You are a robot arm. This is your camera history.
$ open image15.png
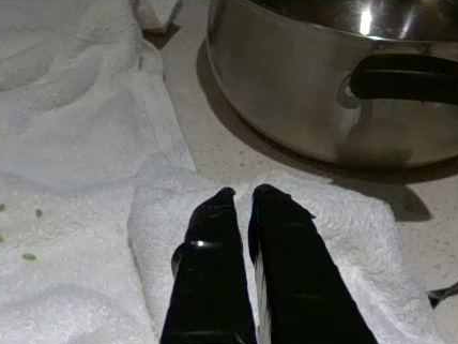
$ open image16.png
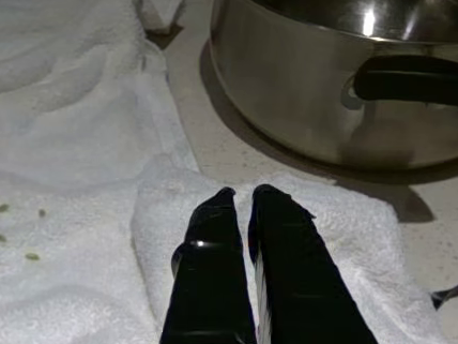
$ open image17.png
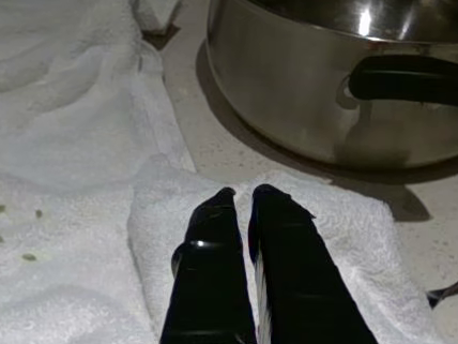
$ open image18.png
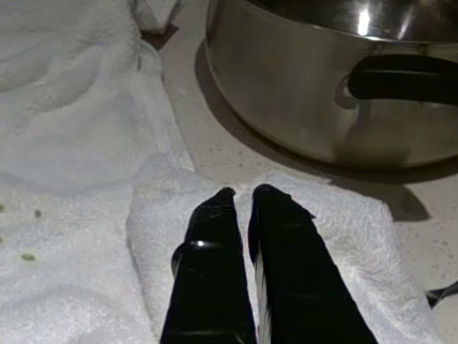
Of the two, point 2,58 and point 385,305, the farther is point 2,58.
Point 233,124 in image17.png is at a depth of 524mm.
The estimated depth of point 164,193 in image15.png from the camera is 402mm.
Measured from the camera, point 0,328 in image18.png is 356mm away.
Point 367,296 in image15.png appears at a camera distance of 321mm.
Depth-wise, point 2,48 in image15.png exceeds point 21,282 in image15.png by 168mm.
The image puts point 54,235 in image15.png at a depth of 410mm.
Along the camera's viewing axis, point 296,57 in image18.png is 432mm out.
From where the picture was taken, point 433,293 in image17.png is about 399mm away.
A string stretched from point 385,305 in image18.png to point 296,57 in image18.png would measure 176mm.
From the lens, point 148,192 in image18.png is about 411mm away.
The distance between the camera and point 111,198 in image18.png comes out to 436mm.
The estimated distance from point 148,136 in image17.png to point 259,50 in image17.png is 108mm.
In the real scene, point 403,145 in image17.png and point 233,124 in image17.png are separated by 133mm, point to point.
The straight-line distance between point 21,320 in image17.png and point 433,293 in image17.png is 231mm.
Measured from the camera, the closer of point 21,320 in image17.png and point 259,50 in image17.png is point 21,320 in image17.png.
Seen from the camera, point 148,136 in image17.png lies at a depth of 503mm.
